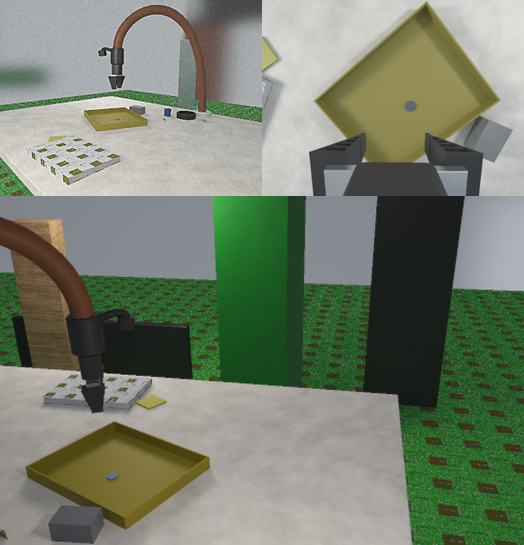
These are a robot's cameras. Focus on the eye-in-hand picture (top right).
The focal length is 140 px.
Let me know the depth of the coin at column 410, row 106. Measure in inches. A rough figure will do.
Approximately 11 in.
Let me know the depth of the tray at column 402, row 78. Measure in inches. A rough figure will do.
Approximately 11 in.
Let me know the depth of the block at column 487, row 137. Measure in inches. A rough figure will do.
Approximately 10 in.
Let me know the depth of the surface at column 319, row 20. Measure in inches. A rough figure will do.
Approximately 11 in.
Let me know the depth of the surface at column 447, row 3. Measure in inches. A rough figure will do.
Approximately 10 in.
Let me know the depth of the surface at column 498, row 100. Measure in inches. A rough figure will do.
Approximately 10 in.
